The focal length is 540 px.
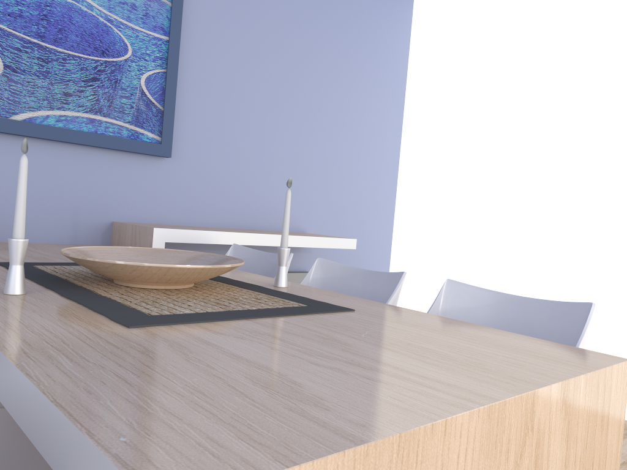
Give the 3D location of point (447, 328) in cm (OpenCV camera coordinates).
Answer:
(31, 21, 124)

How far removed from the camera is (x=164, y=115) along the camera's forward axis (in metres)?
2.79

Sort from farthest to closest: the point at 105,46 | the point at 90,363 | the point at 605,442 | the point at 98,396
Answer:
the point at 105,46
the point at 605,442
the point at 90,363
the point at 98,396

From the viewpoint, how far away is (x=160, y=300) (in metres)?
1.27

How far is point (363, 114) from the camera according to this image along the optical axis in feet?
12.7

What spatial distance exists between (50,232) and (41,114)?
54 centimetres

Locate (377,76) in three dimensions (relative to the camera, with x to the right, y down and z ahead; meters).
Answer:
(0.46, -1.14, 3.93)

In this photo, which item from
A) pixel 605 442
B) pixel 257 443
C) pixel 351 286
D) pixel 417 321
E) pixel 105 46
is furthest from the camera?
pixel 105 46

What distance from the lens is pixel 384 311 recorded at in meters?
1.40

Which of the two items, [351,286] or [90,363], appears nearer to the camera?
[90,363]

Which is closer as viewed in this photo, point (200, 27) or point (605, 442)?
point (605, 442)

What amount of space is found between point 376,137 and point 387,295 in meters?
2.31

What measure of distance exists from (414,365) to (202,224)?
92.1 inches

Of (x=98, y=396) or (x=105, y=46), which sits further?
(x=105, y=46)

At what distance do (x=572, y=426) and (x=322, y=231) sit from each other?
2.83 metres

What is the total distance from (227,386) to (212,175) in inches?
98.0

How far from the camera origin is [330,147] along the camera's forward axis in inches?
145

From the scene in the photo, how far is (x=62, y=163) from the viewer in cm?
254

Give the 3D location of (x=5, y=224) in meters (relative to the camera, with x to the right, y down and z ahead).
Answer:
(-1.36, -0.04, 2.41)

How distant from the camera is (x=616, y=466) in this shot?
1.07 m

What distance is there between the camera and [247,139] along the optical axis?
3.22 meters

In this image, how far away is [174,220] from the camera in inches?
116

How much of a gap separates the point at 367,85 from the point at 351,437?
356cm
